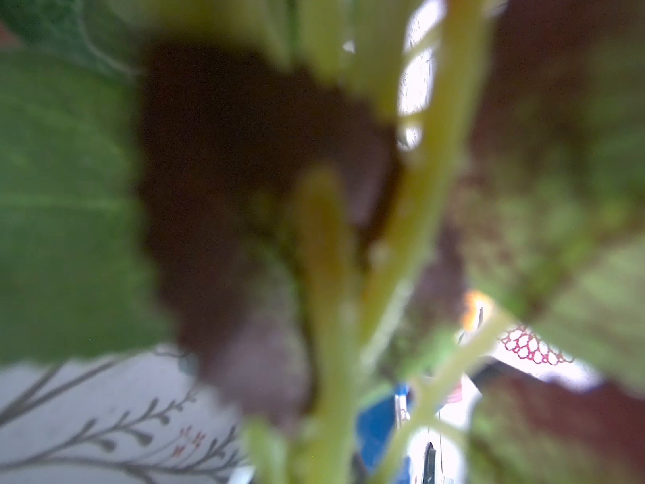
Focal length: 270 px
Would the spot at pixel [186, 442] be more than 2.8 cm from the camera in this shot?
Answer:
yes
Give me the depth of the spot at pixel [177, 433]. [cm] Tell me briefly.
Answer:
Depth: 6.0 cm.
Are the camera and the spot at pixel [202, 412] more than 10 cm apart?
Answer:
no
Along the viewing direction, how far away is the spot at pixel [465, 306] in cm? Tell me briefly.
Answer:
Maybe 7.7 cm.
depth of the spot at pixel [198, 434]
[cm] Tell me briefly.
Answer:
Maybe 6.4 cm.
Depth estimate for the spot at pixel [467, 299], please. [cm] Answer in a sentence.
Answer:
It's 7.5 cm away.
